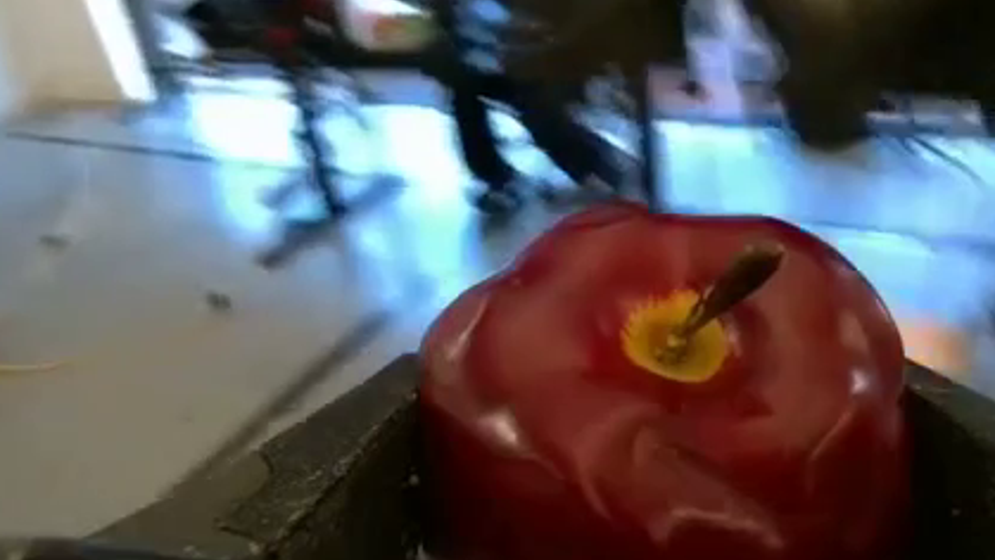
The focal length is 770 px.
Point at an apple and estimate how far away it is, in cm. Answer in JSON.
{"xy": [668, 435], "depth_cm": 8.2}
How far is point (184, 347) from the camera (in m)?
2.444
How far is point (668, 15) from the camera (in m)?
0.214
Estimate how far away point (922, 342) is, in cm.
65.3
